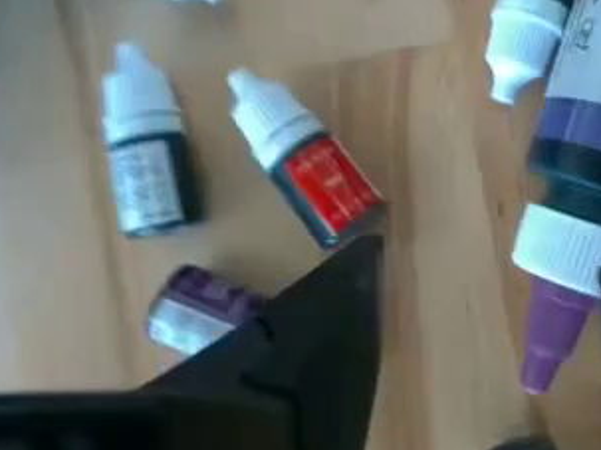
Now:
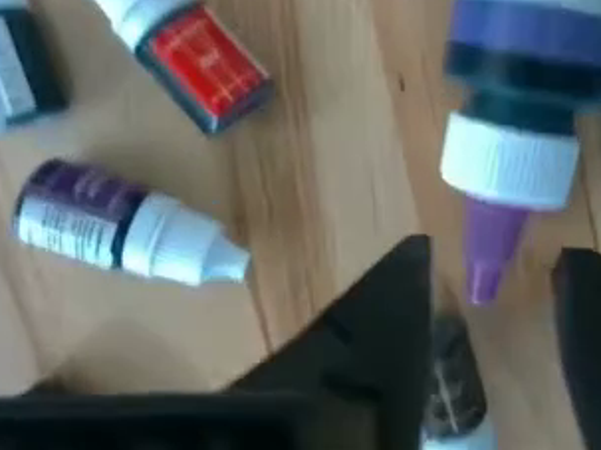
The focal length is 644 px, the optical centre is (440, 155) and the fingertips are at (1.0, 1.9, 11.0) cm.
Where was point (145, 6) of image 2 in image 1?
[282, 134]
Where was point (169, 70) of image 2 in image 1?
[297, 189]
